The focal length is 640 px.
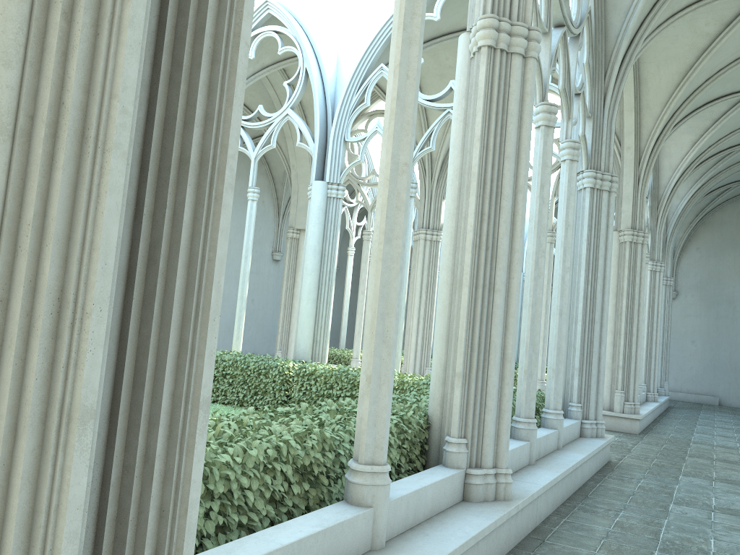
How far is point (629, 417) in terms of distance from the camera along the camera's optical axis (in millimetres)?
12587

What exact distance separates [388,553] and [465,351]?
178cm

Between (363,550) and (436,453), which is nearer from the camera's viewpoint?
(363,550)

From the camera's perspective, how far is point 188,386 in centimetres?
190

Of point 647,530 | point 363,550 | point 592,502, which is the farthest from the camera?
point 592,502

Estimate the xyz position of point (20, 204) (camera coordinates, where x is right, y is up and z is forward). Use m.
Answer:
(-0.86, 0.18, 1.57)

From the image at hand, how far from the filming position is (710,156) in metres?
17.8

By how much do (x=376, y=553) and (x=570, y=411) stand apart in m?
6.03

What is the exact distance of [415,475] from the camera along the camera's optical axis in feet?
14.3

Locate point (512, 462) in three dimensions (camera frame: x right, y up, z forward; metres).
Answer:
(1.30, -1.69, 5.84)

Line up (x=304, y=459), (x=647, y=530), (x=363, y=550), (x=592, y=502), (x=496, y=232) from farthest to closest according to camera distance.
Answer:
1. (x=592, y=502)
2. (x=647, y=530)
3. (x=496, y=232)
4. (x=304, y=459)
5. (x=363, y=550)

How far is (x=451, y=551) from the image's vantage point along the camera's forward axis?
11.7 feet

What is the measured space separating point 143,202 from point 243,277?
409 inches

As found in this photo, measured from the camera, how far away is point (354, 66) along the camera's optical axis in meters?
11.3

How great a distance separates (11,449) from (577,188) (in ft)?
29.0

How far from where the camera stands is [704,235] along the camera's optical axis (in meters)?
24.1

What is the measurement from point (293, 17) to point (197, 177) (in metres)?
11.4

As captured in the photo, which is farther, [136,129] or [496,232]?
[496,232]

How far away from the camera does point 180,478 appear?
1.88 meters

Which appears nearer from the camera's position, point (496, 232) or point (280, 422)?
point (280, 422)

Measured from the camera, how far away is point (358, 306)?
1615 cm

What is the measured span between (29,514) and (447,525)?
3.01 meters

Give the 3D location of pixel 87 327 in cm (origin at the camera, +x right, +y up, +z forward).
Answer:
(-69, -12, 156)
